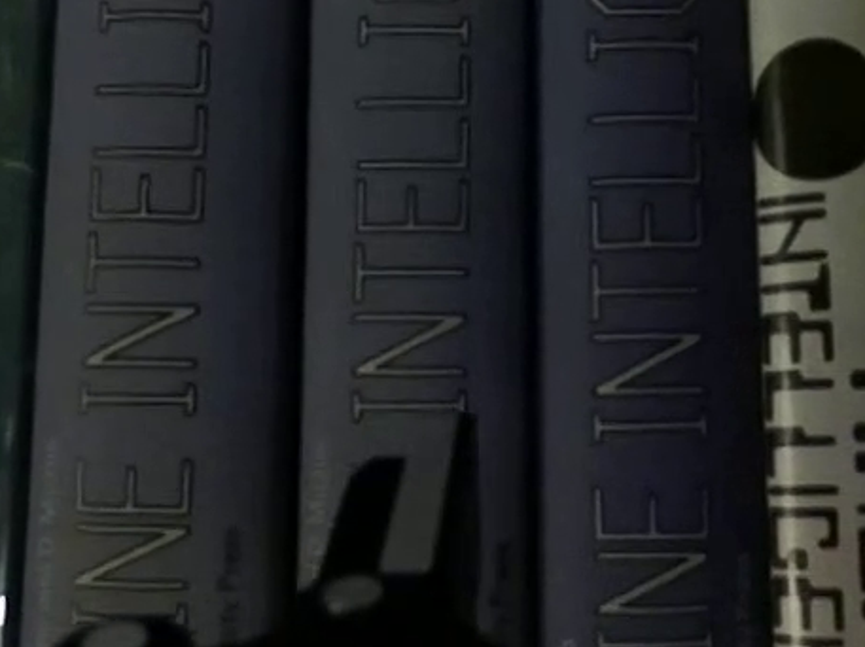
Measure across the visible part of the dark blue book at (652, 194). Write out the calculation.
Physical size ~ 3.5 cm
Endpoints: (541, 198), (752, 192)
Apparent size = sqrt((752 - 541)**2 + (198 - 192)**2) = 211 px
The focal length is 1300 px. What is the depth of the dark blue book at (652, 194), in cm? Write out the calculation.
Distance from the camera = focal length * physical size / apparent size = 1300 * 3.5 / 211 = 21.6 cm
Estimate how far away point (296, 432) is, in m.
0.216
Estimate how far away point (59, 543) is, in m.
0.209
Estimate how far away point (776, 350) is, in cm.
21.3
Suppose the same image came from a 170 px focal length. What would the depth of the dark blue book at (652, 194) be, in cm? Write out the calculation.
Distance from the camera = focal length * physical size / apparent size = 170 * 3.5 / 211 = 2.8 cm
